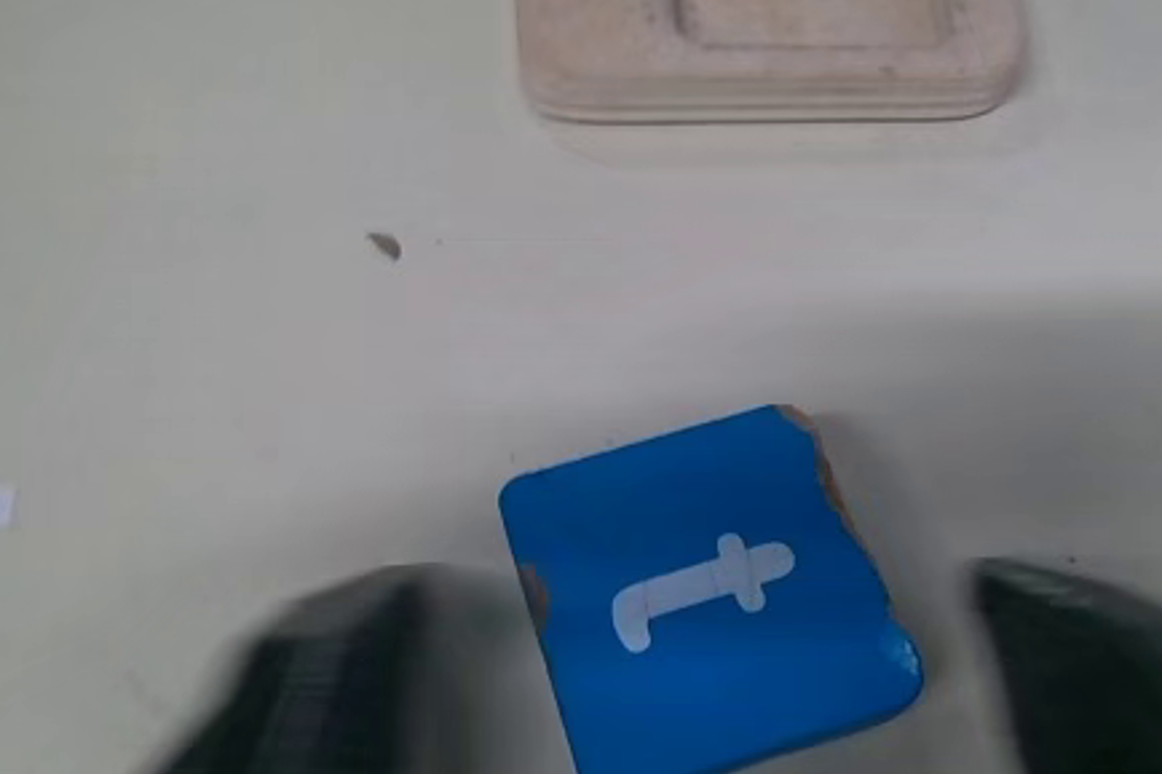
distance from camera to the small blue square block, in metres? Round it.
0.09 m.
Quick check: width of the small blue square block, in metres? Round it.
0.03 m.
